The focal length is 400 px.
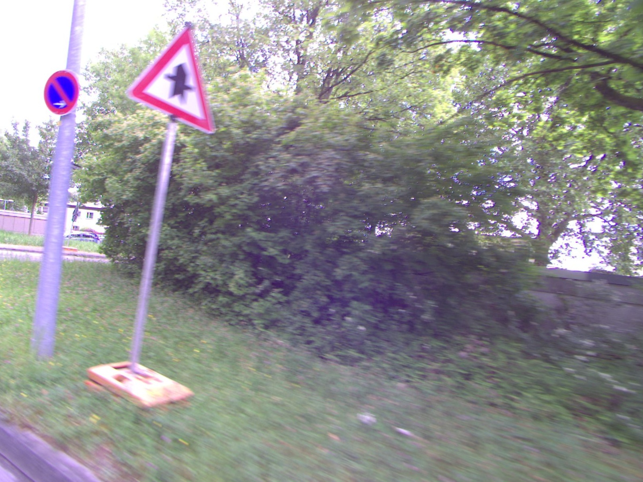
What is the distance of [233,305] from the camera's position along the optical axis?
7436 mm

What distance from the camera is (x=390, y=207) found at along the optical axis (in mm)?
5239

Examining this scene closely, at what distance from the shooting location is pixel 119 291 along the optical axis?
7.74 metres

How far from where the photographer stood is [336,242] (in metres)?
6.24

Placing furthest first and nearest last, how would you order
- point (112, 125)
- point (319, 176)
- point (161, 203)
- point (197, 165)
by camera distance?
point (112, 125) > point (161, 203) > point (197, 165) > point (319, 176)

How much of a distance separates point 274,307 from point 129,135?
5674mm

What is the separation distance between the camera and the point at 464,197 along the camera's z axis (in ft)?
19.2

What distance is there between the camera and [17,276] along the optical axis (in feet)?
25.9

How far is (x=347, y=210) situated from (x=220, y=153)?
224cm

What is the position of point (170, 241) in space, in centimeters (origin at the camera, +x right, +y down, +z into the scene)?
(-293, 1, 763)

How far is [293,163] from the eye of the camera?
18.1 ft

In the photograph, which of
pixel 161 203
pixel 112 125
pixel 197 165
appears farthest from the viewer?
pixel 112 125

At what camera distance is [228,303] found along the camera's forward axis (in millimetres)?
6512

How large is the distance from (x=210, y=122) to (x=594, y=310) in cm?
566

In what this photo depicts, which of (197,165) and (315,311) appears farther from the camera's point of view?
(197,165)

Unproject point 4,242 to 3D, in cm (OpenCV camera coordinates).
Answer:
(-1673, 5, 2052)

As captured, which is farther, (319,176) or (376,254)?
(319,176)

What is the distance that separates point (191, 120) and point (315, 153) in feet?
8.00

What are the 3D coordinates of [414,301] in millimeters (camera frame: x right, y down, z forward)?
(1199, 745, 5123)

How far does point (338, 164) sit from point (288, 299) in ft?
7.88

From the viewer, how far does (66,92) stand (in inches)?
142

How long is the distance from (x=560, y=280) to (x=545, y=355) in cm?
229
